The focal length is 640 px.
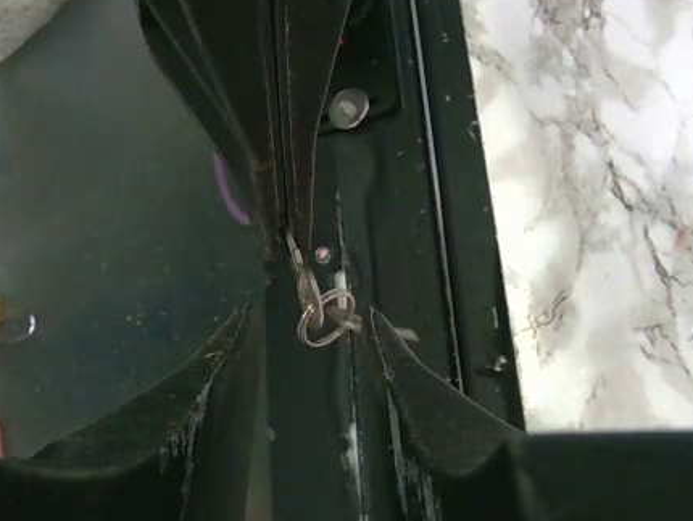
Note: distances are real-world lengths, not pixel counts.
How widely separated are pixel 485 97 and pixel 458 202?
0.220 ft

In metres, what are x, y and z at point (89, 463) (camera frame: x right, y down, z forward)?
(-0.027, 0.021, 0.065)

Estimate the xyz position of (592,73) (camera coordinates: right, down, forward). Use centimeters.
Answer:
(13.9, -10.6, 35.6)

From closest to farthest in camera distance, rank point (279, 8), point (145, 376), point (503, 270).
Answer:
point (279, 8), point (503, 270), point (145, 376)

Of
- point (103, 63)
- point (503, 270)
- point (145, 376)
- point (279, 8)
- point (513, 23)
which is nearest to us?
point (279, 8)

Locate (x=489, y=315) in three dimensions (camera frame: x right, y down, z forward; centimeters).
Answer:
(8.0, 3.1, 35.7)

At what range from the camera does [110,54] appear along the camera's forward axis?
58.7cm

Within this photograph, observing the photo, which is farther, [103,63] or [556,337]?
[103,63]

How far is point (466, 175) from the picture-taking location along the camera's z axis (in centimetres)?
38.3

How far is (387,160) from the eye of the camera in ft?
1.344

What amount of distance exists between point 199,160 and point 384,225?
0.177 metres

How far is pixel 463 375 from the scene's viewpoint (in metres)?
0.357

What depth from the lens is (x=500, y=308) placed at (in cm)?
35.5

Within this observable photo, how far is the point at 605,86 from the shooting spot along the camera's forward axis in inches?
13.80

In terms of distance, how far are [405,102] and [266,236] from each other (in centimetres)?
26.5

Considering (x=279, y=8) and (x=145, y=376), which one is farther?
(x=145, y=376)

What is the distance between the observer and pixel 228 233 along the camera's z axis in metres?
0.460

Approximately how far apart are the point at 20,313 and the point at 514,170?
449mm

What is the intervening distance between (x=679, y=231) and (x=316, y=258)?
0.210 metres

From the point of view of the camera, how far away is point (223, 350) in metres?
0.115

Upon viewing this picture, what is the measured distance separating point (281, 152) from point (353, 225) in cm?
25.0

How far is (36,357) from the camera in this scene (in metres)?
0.537

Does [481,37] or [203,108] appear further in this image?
[481,37]
